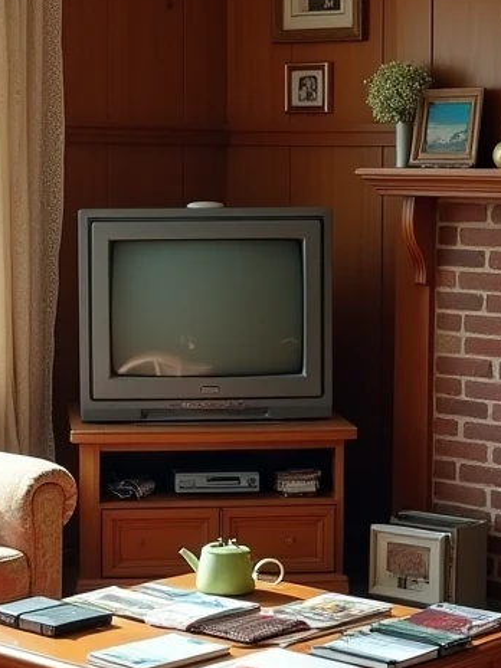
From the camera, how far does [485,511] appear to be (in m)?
5.47

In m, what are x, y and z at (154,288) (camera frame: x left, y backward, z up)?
(0.30, -5.40, 0.14)

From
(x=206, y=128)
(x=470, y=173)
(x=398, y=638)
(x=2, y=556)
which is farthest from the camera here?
(x=206, y=128)

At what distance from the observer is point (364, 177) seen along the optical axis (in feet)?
17.9

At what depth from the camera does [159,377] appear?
539cm

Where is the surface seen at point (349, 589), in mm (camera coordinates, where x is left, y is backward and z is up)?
(-317, -5633, -823)

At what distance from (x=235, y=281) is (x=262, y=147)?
0.96 meters

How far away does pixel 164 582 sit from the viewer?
12.8 ft

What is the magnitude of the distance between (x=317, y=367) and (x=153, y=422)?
1.78ft

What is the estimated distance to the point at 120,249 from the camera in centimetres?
539

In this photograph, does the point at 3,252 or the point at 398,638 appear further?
the point at 3,252

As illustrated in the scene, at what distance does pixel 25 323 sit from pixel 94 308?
0.82 ft

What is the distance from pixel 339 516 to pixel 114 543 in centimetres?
70

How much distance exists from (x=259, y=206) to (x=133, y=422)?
1.16m

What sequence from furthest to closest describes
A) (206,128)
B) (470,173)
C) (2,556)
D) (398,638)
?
1. (206,128)
2. (470,173)
3. (2,556)
4. (398,638)

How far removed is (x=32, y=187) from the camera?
18.0 feet

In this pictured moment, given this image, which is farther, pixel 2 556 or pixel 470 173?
pixel 470 173

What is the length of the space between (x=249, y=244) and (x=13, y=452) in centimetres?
99

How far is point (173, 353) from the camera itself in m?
5.42

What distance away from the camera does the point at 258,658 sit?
10.8 ft

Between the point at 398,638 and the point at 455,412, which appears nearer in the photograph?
the point at 398,638

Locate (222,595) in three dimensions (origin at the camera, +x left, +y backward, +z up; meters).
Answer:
(0.06, -3.77, -0.56)

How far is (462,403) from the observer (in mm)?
5514
